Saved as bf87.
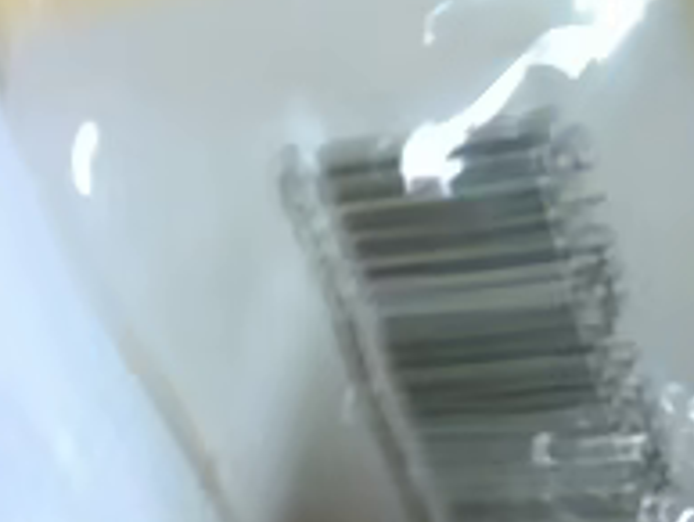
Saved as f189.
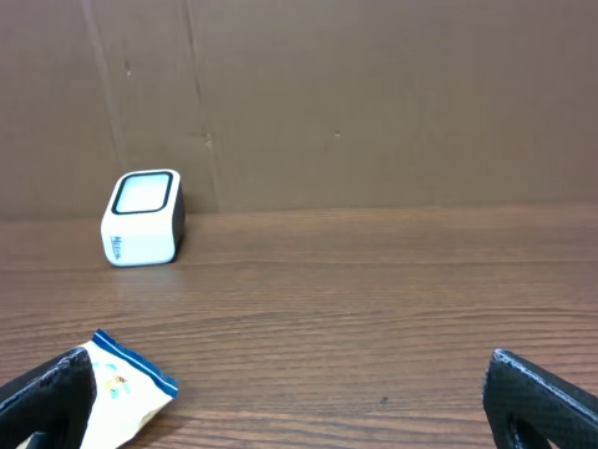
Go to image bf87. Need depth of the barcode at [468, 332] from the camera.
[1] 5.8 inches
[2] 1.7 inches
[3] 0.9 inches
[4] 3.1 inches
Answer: 4
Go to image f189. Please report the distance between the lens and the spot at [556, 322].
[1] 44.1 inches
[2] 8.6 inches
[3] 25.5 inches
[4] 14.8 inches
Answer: 4
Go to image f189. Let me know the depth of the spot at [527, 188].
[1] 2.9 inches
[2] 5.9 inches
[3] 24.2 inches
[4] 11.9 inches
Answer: 3
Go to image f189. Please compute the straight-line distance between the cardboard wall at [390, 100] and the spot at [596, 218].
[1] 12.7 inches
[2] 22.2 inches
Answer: 1
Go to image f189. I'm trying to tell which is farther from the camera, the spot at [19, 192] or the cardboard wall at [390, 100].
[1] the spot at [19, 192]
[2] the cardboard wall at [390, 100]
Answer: 1
